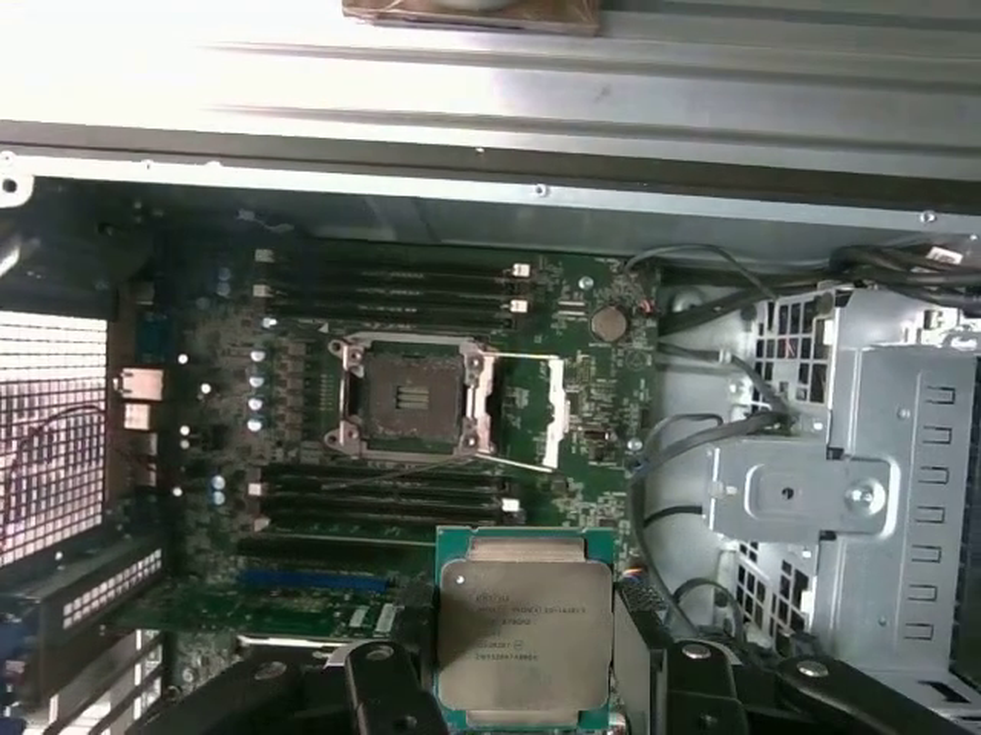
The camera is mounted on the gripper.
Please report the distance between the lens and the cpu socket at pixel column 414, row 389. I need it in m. I'd estimate 0.364 meters.
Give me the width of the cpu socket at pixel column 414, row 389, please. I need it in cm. Roughly 8.9 centimeters.
